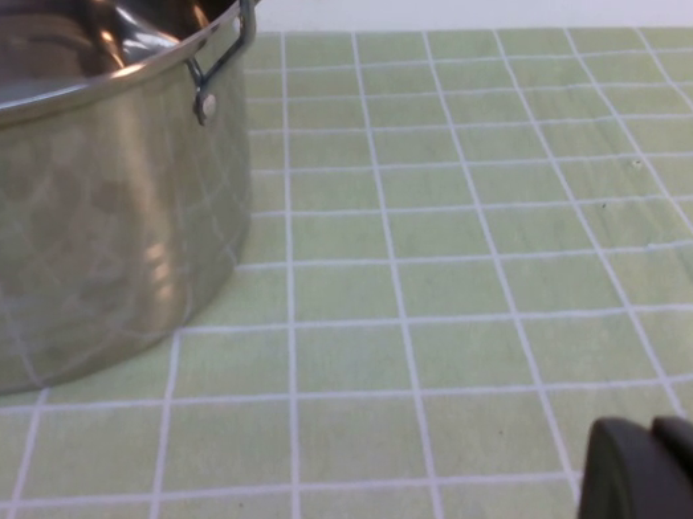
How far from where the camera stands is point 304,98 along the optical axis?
47.9 cm

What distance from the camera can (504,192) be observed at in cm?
41.9

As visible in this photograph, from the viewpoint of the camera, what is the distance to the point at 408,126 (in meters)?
0.462

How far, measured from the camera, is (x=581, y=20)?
0.562 metres

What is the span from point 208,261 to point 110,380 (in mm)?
61

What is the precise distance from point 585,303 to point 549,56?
228mm

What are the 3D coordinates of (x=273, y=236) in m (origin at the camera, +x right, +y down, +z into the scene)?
(-0.035, -0.011, 0.385)

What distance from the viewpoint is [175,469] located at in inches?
11.35

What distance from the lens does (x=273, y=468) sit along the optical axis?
291 millimetres

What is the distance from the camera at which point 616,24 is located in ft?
1.854

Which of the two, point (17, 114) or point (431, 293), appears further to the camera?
point (431, 293)

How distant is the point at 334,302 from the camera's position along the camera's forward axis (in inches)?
13.95

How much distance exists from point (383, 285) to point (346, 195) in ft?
0.222

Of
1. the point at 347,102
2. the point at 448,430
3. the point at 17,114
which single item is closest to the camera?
the point at 17,114

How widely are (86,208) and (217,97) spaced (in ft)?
0.206

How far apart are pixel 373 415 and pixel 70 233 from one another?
0.131 meters

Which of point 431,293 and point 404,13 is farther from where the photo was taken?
point 404,13

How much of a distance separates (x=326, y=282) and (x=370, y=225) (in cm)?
4.6

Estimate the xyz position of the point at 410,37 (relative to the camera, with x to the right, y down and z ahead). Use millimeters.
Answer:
(42, -149, 541)

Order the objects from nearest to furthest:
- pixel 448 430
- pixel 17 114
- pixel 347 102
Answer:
pixel 17 114 → pixel 448 430 → pixel 347 102

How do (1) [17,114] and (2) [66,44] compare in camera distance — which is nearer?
(1) [17,114]

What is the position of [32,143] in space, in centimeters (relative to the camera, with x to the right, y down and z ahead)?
(-9.2, -3.4, 23.5)

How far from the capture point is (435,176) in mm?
426
